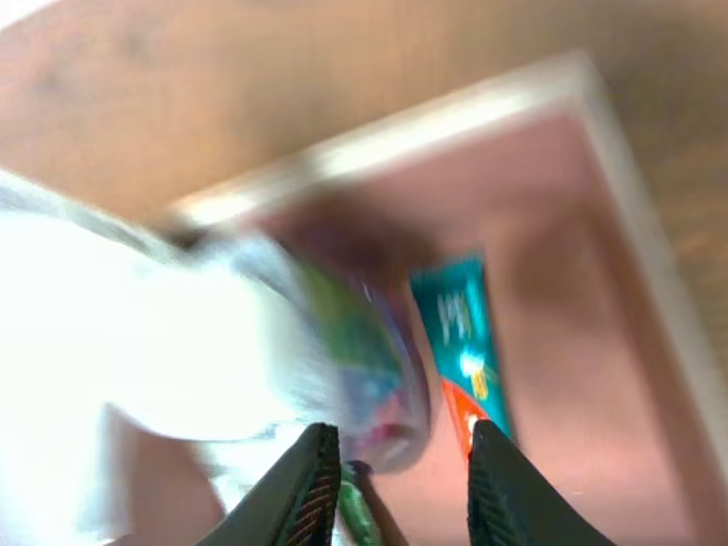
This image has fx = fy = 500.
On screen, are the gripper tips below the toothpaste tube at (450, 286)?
Yes.

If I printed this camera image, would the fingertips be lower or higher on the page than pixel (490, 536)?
The fingertips are higher in the camera image.

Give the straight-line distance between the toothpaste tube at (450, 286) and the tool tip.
14.0 centimeters away.

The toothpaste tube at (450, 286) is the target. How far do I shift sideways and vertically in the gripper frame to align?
You'd move 2.8 centimeters to the right and 3.5 centimeters down.

